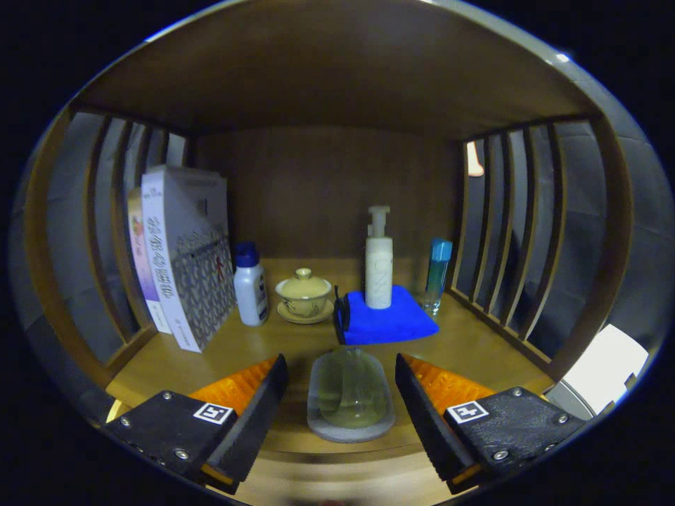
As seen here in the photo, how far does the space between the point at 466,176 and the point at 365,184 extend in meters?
0.20

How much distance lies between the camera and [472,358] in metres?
0.22

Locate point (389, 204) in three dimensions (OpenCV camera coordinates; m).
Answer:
(0.094, -0.100, 0.401)

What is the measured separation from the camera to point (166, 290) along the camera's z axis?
0.648ft

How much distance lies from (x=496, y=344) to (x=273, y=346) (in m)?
0.31

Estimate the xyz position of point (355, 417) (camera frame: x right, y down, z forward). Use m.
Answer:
(0.012, 0.134, 0.123)

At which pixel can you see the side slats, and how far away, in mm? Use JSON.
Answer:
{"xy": [504, 233], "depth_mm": 274}

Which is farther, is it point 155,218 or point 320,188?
point 320,188

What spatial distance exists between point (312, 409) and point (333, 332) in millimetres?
166

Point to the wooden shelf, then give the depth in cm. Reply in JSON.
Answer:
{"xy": [305, 344], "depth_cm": 27.2}

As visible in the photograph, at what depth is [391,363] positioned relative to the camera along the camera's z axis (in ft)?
0.77

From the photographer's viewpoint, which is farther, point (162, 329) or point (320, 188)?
point (320, 188)

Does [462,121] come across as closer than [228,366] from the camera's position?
No

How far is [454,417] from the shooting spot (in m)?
0.06

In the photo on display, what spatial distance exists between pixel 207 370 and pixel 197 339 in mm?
49

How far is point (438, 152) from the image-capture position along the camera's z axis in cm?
37.6

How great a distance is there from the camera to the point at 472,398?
2.77 inches

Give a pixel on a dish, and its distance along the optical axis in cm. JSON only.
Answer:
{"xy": [351, 397], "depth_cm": 13.5}

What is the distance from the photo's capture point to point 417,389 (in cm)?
9.4

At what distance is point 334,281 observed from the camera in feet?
1.41
